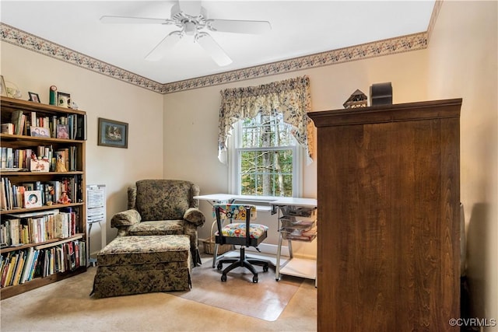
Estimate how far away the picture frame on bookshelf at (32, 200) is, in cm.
242.4
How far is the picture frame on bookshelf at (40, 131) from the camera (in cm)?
249.6
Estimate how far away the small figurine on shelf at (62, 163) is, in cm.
266.2
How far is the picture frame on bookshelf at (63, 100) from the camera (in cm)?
279.5
